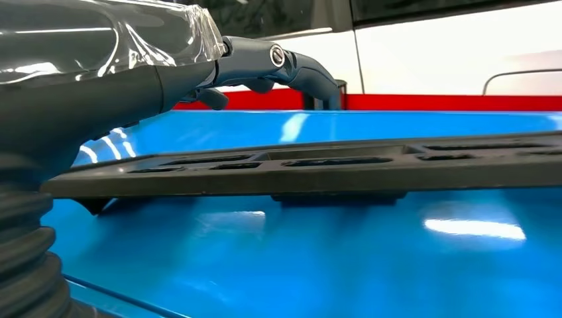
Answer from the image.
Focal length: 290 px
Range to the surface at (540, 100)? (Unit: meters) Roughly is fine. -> ~0.39m
